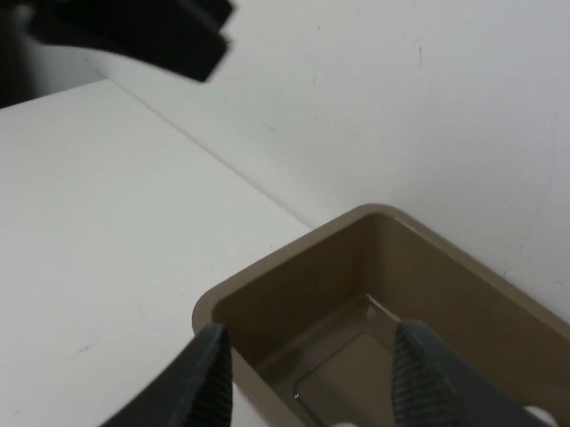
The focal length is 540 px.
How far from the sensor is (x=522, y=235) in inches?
16.72

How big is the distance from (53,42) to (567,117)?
320 mm

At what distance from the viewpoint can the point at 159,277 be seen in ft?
1.74

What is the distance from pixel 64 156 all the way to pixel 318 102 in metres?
0.33

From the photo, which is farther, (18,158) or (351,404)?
(18,158)

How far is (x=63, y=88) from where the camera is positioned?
940 mm

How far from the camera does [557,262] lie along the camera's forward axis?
0.41m

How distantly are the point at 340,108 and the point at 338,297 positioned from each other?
182 millimetres

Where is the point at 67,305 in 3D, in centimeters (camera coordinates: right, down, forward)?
(-19.7, 8.4, 49.4)

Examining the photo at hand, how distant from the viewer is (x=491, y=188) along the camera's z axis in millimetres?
428

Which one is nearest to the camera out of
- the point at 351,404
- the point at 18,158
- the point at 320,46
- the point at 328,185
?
the point at 351,404

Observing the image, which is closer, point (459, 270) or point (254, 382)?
point (254, 382)

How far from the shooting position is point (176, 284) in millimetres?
526

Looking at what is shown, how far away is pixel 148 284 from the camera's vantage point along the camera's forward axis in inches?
20.55

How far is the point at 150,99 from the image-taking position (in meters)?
0.75

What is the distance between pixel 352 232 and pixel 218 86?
0.835 feet

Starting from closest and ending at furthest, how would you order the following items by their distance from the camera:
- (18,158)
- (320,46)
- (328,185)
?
(320,46) < (328,185) < (18,158)

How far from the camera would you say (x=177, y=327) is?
48.8 cm

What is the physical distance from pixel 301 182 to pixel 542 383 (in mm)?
301

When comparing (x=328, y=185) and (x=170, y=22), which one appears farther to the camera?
(x=328, y=185)

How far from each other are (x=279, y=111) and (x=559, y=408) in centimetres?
37.7

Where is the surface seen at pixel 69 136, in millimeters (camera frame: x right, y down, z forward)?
(-274, -99, 696)

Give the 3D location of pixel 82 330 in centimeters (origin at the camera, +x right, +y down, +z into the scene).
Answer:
(-17.7, 10.3, 47.4)
